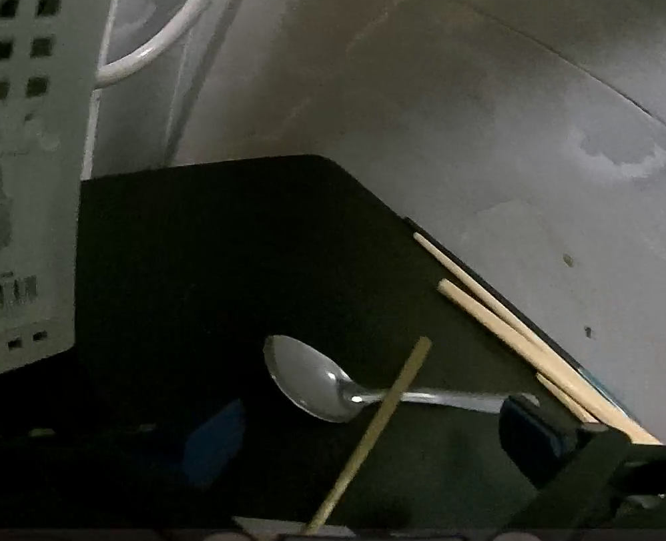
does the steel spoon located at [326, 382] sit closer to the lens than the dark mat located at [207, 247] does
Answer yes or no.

Yes.

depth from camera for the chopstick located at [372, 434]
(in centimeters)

18.8 cm.

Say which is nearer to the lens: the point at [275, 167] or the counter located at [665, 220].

The counter located at [665, 220].

